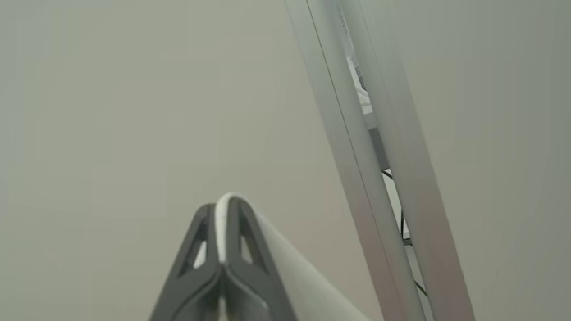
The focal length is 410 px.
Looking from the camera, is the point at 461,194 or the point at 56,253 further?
the point at 56,253

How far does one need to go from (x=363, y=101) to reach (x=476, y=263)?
0.161 m

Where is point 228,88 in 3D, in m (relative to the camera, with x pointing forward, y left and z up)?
(0.399, 0.057, 0.071)

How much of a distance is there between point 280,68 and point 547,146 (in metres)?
0.219

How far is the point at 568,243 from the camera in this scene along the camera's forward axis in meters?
0.339

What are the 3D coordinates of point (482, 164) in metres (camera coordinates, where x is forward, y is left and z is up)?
(0.350, -0.154, -0.003)

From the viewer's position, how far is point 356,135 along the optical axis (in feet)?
1.239

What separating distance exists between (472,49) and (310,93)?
132 mm

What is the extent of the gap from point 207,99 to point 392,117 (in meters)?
0.175

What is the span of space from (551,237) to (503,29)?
0.531 feet

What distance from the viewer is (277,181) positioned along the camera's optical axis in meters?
0.398

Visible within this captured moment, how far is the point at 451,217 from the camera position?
1.188 feet

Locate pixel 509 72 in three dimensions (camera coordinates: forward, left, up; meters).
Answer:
(0.337, -0.169, 0.068)

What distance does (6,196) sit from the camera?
49.5 centimetres

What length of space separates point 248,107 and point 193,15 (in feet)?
0.360

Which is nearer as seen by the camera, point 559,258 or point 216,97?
point 559,258

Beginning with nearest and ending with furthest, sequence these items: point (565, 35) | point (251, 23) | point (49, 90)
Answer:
point (565, 35)
point (251, 23)
point (49, 90)

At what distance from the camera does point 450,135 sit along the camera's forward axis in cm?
35.5

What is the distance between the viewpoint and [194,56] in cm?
40.2

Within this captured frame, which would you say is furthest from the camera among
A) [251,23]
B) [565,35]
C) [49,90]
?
[49,90]

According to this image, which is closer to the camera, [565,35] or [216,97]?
[565,35]

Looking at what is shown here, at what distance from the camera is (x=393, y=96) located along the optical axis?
364 mm

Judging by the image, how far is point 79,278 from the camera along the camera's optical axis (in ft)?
1.569
